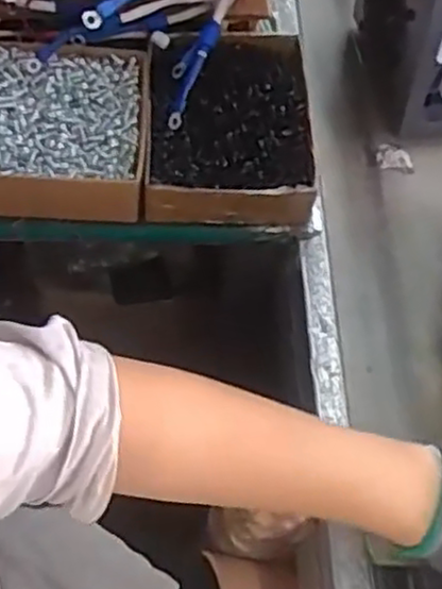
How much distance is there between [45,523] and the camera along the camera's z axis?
575 millimetres

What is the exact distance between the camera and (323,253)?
0.582 meters

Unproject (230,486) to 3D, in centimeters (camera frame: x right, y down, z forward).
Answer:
(0.5, 10.9, 43.4)

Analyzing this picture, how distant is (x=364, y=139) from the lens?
0.634 meters

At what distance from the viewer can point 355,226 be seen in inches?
23.88

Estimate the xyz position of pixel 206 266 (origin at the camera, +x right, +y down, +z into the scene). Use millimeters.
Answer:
(-20, -39, 1017)

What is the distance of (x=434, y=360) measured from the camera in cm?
55.0

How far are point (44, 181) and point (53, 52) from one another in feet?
0.401

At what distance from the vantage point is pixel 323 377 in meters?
0.532

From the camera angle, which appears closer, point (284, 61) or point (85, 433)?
point (85, 433)

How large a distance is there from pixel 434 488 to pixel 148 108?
0.346 m

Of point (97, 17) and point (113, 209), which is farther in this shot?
point (113, 209)

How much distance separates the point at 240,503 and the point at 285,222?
0.758 feet

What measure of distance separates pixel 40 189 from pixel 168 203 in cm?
9.6

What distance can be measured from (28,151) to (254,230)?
0.188 metres

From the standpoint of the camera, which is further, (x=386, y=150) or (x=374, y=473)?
(x=386, y=150)

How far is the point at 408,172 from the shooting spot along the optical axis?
0.631 metres

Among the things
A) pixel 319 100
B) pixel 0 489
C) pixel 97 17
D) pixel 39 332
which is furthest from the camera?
pixel 319 100

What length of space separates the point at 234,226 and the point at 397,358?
6.18 inches

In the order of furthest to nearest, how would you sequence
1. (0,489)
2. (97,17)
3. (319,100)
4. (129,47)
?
1. (319,100)
2. (129,47)
3. (97,17)
4. (0,489)

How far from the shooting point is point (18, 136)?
57.1cm

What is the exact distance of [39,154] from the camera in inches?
22.31

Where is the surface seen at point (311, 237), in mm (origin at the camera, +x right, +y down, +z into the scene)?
(70, -45, 586)
